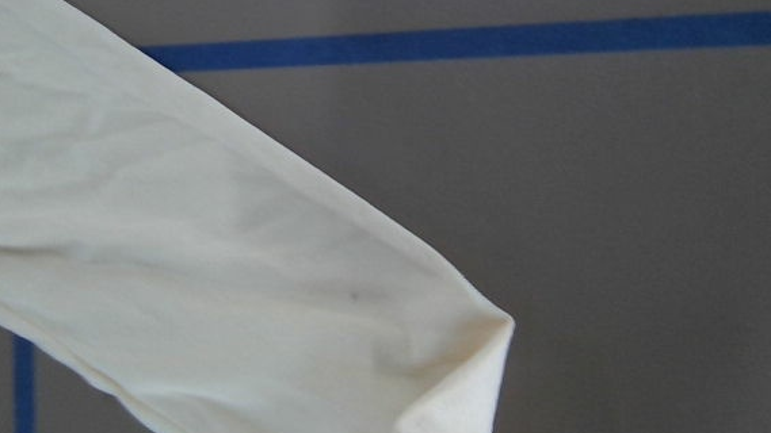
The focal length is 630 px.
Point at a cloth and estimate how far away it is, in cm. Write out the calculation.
Position in the image: (98, 206)
Opposite edges: (81, 375), (247, 123)
Span in the image = sqrt((247 - 81)^2 + (375 - 123)^2) = 302 px
Real span ≈ 11.6 cm
Depth = focal length * real span / span in the image = 630 * 11.6 / 302 = 24.2 cm
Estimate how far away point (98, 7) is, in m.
0.237
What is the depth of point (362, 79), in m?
0.212
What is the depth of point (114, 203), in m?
0.235
